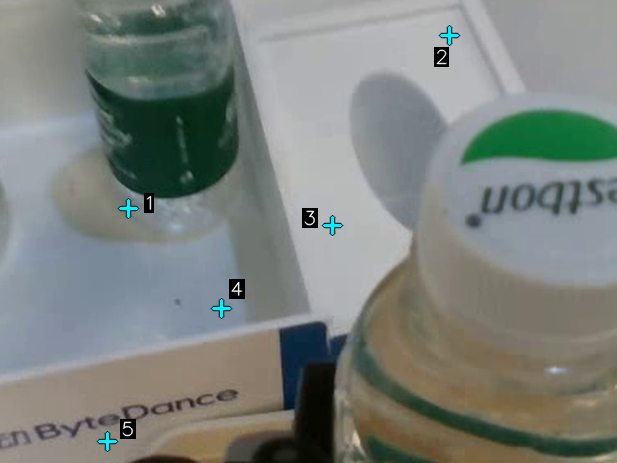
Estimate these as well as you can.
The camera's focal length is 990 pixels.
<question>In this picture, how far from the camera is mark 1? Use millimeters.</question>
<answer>around 449 mm</answer>
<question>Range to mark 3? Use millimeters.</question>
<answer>around 363 mm</answer>
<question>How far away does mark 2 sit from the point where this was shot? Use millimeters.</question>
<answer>around 421 mm</answer>
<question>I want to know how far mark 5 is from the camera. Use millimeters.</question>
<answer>around 367 mm</answer>
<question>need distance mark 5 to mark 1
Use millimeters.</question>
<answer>around 121 mm</answer>
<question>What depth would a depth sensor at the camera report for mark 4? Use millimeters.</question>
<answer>around 429 mm</answer>
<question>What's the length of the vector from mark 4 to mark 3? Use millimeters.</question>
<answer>around 89 mm</answer>
